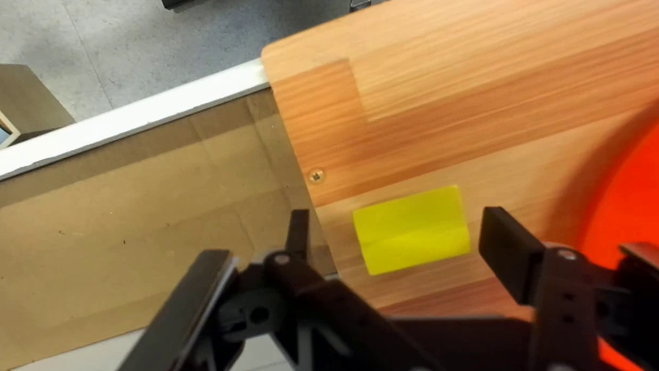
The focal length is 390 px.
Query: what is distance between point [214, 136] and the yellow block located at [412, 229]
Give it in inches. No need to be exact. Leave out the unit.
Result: 6
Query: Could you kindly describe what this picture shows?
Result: A dark gripper is held above a wooden surface with a small yellow rectangular item on it, beside a large red-orange object and a brown panel, with a grey floor beyond.
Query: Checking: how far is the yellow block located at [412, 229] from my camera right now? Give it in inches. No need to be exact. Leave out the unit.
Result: 8
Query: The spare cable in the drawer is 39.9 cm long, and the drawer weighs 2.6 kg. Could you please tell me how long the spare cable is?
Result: The spare cable is 39.9 cm long.
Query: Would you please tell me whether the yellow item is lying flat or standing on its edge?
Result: The yellow item is lying flat.
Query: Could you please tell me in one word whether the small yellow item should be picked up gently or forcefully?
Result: Gently
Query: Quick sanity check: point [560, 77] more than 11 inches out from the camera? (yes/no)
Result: No.
